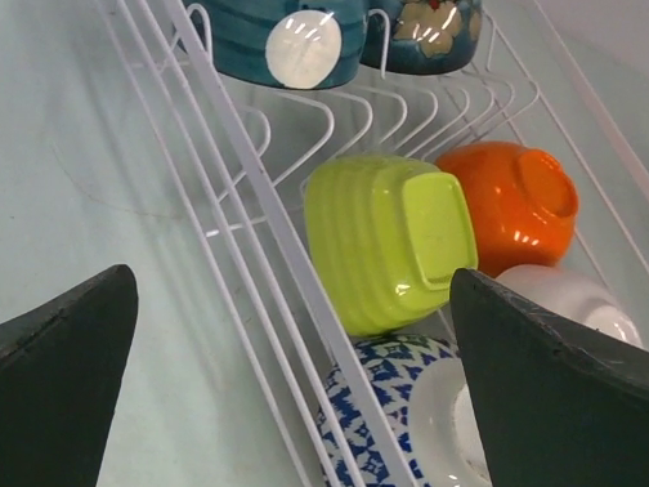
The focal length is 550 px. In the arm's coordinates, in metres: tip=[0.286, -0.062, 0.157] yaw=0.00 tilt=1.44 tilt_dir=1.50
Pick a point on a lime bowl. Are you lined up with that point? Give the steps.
Lime bowl: pixel (386, 242)
Going straight down, the gripper lands at: (141, 399)
Error right in the picture: about 0.089 m
Error up in the picture: about 0.067 m
Picture right, in the arm's axes = (cos(yaw), sin(yaw)) = (cos(0.00), sin(0.00)) = (1.000, 0.000)
Picture up, in the arm's axes = (-sin(yaw), cos(yaw)) = (0.000, 1.000)
Move = error right * picture right + error up * picture up = 0.089 * (1.000, 0.000) + 0.067 * (0.000, 1.000) = (0.089, 0.067) m
New position = tip + move = (0.286, -0.062) + (0.089, 0.067) = (0.375, 0.005) m
Length of the move = sqrt(0.089^2 + 0.067^2) = 0.111 m
Lined up (within 0.02 m)? 0.111 >= 0.02, so no
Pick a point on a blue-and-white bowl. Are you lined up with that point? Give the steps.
Blue-and-white bowl: pixel (416, 429)
Going straight down, the gripper lands at: (141, 399)
Error right in the picture: about 0.108 m
Error up in the picture: about -0.016 m
Picture right, in the arm's axes = (cos(yaw), sin(yaw)) = (cos(0.00), sin(0.00)) = (1.000, 0.000)
Picture up, in the arm's axes = (-sin(yaw), cos(yaw)) = (0.000, 1.000)
Move = error right * picture right + error up * picture up = 0.108 * (1.000, 0.000) + (-0.016) * (0.000, 1.000) = (0.108, -0.016) m
New position = tip + move = (0.286, -0.062) + (0.108, -0.016) = (0.394, -0.078) m
Length of the move = sqrt(0.108^2 + (-0.016)^2) = 0.109 m
Lined up (within 0.02 m)? 0.109 >= 0.02, so no
